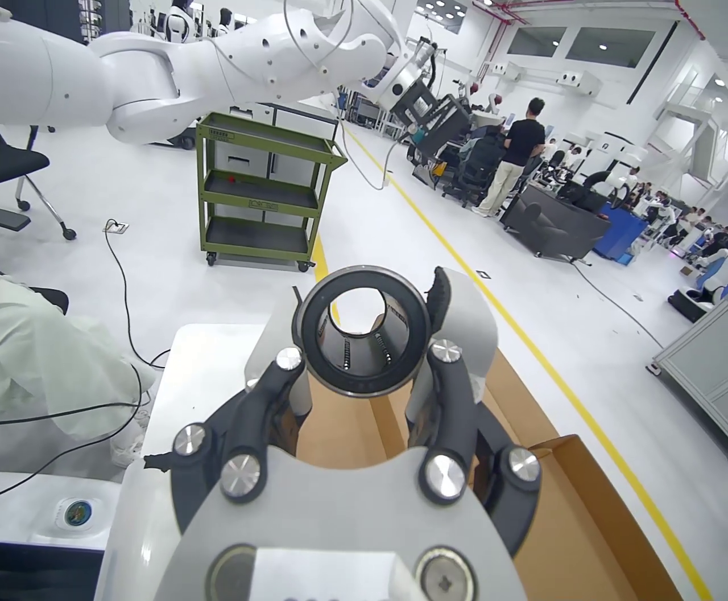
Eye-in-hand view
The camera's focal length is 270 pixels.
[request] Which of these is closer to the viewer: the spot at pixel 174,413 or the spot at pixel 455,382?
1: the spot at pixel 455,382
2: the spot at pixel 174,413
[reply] 1
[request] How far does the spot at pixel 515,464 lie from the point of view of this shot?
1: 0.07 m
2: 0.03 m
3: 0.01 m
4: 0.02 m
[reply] 1
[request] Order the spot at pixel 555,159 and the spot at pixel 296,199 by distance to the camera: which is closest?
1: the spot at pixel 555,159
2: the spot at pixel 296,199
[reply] 2
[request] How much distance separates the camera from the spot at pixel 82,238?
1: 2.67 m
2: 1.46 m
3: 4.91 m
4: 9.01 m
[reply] 2
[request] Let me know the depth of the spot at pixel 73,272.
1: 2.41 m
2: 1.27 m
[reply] 2
